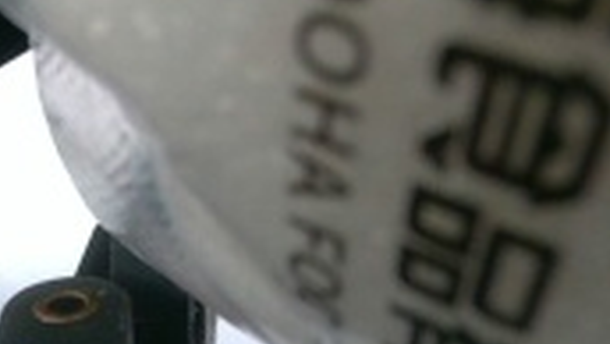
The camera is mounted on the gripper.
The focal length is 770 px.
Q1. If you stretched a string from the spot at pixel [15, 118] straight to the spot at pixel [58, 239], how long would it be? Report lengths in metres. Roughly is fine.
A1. 0.08 m

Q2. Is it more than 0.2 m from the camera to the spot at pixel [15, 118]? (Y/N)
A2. Y

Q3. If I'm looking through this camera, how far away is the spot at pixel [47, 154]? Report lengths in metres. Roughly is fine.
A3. 0.31 m

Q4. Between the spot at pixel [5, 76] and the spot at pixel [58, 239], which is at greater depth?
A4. the spot at pixel [5, 76]

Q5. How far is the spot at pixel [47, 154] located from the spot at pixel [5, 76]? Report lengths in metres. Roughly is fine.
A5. 0.07 m

